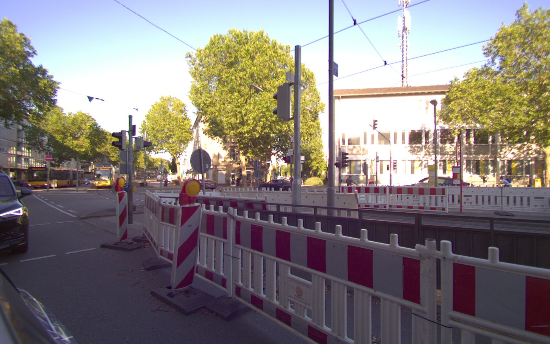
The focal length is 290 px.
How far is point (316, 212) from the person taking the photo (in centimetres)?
599

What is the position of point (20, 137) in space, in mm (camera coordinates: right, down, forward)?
(-56004, -7335, 63936)

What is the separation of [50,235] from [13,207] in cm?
212

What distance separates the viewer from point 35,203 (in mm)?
15522

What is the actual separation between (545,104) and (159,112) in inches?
2369

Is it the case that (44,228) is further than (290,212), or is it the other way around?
(44,228)

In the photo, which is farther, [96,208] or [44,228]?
[96,208]

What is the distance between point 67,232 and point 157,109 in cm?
5955

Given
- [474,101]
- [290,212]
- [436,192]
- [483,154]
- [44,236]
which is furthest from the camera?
[483,154]

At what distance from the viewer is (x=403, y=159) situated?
36592 mm

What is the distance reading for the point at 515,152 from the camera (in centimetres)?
3417

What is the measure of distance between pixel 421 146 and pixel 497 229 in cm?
3098

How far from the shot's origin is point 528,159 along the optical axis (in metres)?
34.4

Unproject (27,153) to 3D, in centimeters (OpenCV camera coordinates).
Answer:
(-5683, -405, 6679)

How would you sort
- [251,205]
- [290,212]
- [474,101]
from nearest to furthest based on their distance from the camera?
[251,205], [290,212], [474,101]

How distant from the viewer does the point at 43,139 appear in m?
74.8

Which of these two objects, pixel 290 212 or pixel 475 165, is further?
pixel 475 165

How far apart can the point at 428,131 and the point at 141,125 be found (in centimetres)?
5600

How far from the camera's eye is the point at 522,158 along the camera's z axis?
33984mm

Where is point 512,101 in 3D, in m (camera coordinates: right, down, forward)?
(20.66, -5.82, 24.48)

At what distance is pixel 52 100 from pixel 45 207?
27.9 meters

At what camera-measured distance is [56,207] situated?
14024 mm

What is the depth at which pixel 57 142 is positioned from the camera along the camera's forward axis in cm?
6127
